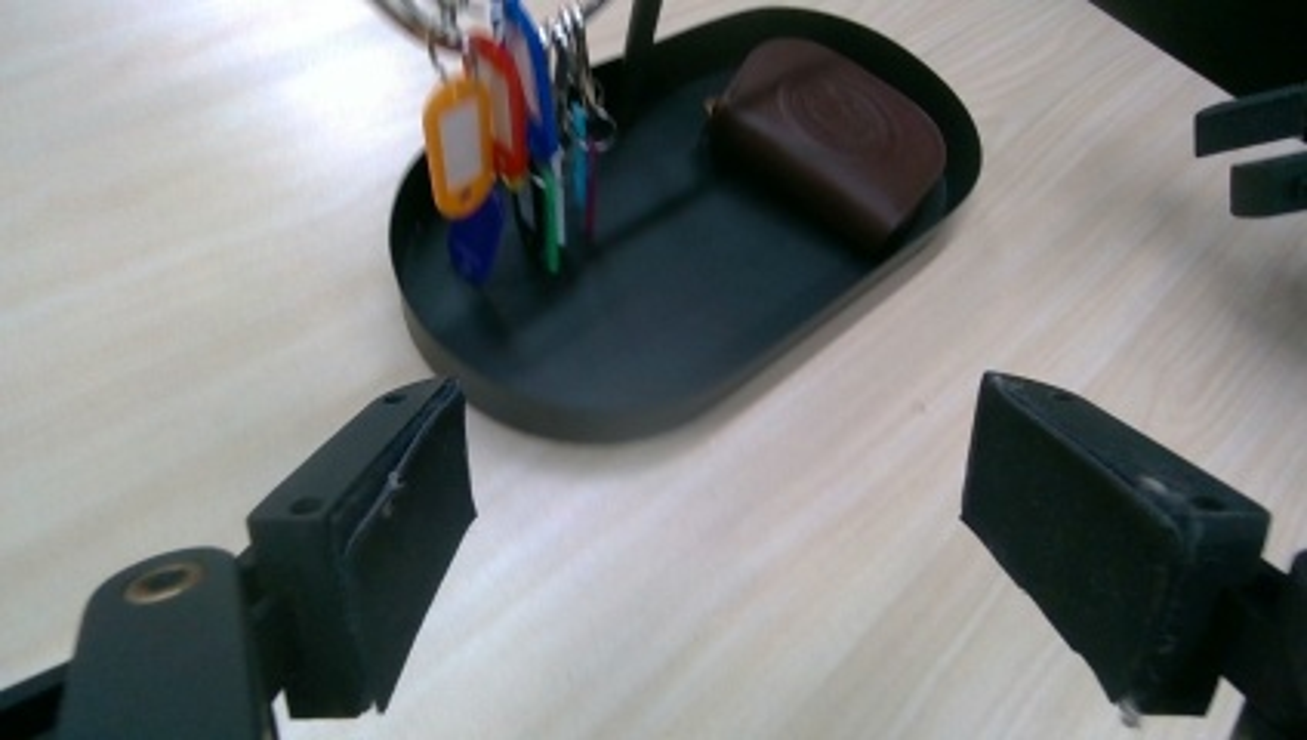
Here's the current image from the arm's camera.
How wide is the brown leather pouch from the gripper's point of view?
101 millimeters
